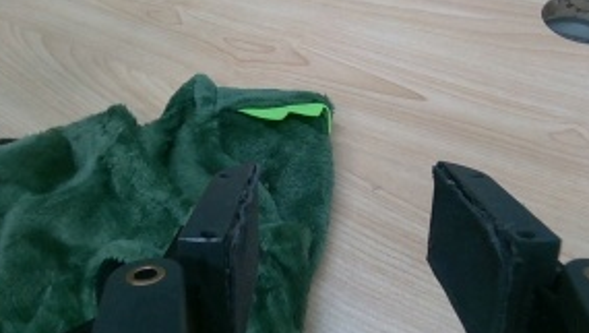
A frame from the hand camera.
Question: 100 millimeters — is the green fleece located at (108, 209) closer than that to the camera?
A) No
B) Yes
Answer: A)

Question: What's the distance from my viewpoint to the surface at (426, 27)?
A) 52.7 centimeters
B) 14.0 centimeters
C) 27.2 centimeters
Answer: C)

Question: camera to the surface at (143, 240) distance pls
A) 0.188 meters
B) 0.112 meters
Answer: A)

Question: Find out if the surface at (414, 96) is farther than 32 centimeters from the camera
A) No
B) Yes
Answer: A)

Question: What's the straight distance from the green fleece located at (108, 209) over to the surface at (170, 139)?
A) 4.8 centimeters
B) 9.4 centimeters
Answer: A)

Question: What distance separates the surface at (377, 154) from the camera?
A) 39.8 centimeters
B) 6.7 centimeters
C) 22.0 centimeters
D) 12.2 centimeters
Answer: C)

